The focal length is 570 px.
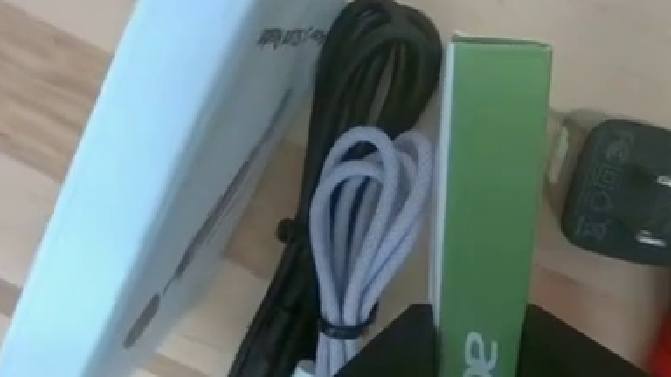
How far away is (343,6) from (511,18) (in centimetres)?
4.7

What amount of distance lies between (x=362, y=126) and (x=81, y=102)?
95mm

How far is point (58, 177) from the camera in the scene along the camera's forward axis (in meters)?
0.20

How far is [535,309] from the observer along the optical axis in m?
0.10

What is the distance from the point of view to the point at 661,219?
0.12 meters

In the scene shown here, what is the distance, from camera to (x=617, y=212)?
124 mm

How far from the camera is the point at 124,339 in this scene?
127 millimetres

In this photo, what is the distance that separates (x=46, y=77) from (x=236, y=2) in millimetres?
128

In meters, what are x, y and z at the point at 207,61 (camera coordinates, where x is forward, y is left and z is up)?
(0.094, 0.019, 0.020)

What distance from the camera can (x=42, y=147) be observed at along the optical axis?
0.20 meters

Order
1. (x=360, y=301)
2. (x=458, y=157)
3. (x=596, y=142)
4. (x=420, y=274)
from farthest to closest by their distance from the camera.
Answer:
1. (x=420, y=274)
2. (x=360, y=301)
3. (x=596, y=142)
4. (x=458, y=157)

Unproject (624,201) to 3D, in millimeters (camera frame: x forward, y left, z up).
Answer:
(123, -67, -3)

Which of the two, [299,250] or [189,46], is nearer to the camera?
[189,46]

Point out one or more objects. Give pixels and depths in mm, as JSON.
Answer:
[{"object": "black plug", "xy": [636, 191], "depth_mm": 121}]

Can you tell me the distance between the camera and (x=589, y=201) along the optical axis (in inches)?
4.99

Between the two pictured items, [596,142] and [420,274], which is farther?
[420,274]

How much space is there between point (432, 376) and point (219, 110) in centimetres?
5.7

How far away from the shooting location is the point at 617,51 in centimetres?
15.3
